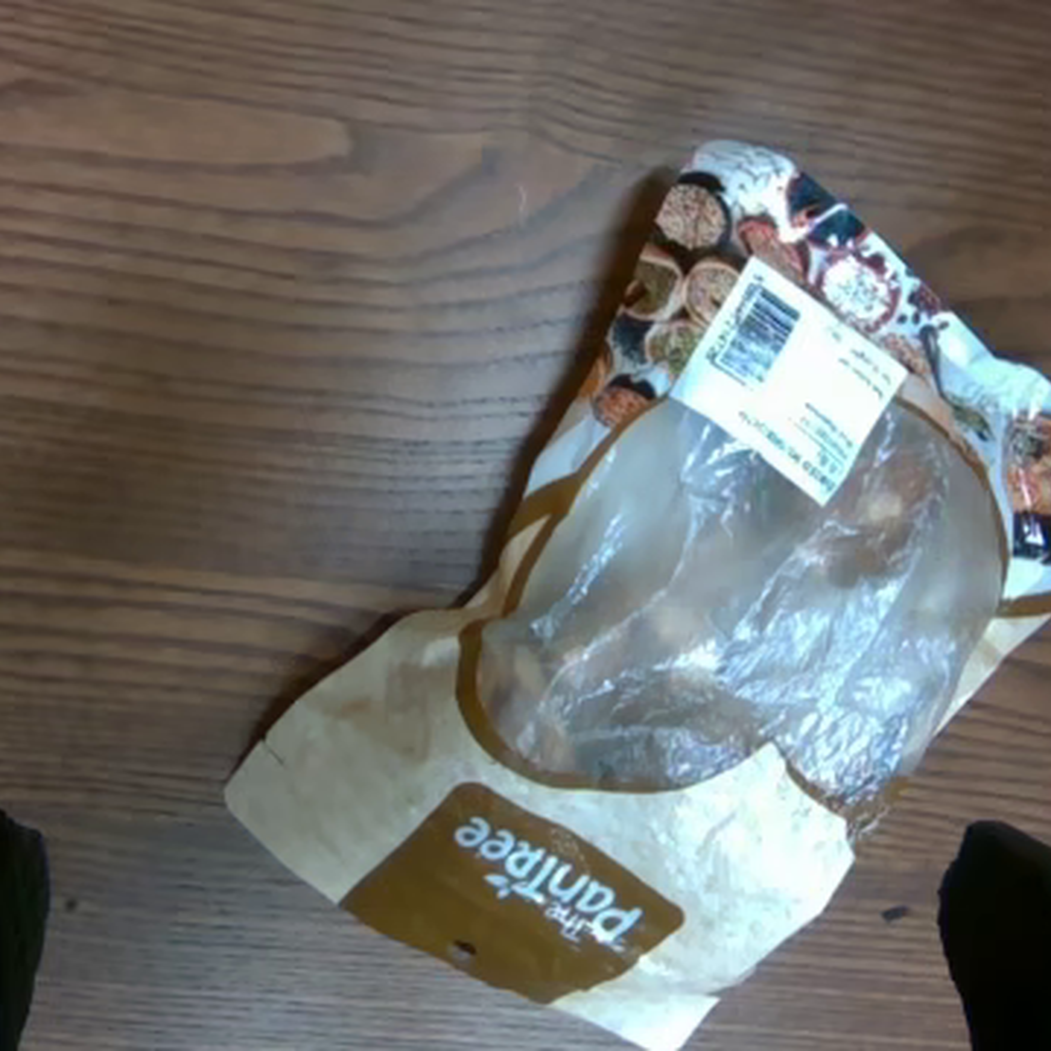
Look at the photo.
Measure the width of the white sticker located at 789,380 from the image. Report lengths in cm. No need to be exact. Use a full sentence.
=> The span of the white sticker located at 789,380 from edge to edge is 4 cm.
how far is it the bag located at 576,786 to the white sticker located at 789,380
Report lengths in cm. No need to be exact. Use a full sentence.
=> Measured in 3D, the distance from the bag located at 576,786 to the white sticker located at 789,380 is 11 cm.
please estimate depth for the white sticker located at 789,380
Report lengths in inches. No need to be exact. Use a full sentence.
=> From the viewpoint of this photo, the white sticker located at 789,380 is 9 in away.
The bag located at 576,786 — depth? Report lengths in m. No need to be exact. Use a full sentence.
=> The estimated depth of the bag located at 576,786 from the camera is 0.22 m.
